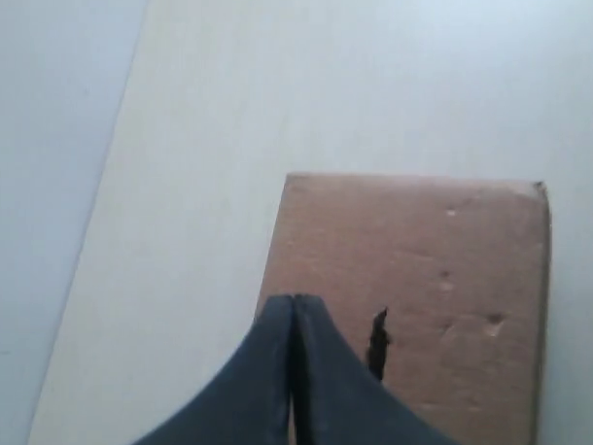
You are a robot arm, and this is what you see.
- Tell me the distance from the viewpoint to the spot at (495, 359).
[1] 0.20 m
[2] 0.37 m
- 1
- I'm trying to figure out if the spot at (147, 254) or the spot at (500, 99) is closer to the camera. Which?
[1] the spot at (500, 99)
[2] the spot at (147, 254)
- 1
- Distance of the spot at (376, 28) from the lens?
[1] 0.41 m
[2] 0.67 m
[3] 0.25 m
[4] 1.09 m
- 1
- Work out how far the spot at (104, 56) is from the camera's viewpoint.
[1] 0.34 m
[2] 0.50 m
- 2
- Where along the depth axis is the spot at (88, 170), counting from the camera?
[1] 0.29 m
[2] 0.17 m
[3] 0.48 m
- 3
